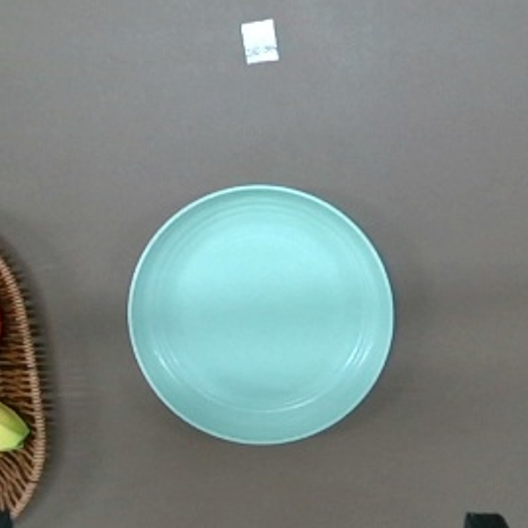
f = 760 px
> Please state where the small white label is relative to the camera as three numbers (x, y, z) in centimetres, using axes x forward, y left, z up.
(56.3, 2.3, 15.5)
